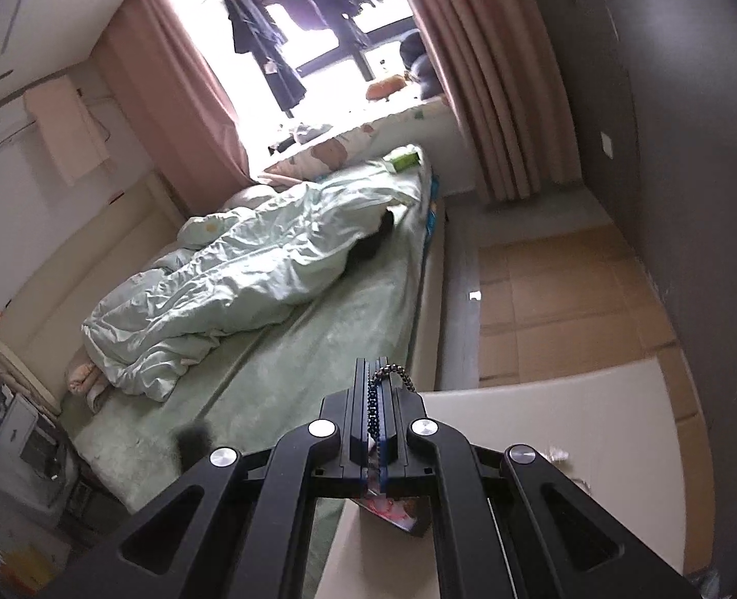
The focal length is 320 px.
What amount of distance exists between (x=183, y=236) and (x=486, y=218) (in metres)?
1.629

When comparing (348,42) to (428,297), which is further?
(348,42)

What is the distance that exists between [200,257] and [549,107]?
175.0 centimetres

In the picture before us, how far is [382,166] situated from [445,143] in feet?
1.347

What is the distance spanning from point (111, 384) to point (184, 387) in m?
0.663

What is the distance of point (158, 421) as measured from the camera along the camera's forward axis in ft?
2.228

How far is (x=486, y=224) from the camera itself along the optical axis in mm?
1528

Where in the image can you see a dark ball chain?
[373, 407]

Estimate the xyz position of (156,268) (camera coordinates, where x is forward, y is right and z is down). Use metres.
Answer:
(1.287, -1.033, -0.140)

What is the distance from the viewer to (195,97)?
1.412m

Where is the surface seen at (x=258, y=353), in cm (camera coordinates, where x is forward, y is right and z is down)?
(72.6, -26.5, 13.2)

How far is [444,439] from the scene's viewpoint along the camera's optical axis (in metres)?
0.076

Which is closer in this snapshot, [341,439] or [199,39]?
[341,439]

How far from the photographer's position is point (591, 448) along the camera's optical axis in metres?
0.281

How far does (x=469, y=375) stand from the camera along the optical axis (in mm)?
954

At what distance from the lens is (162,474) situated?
1.733 feet

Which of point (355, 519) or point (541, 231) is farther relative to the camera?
point (541, 231)

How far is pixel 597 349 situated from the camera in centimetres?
77.9
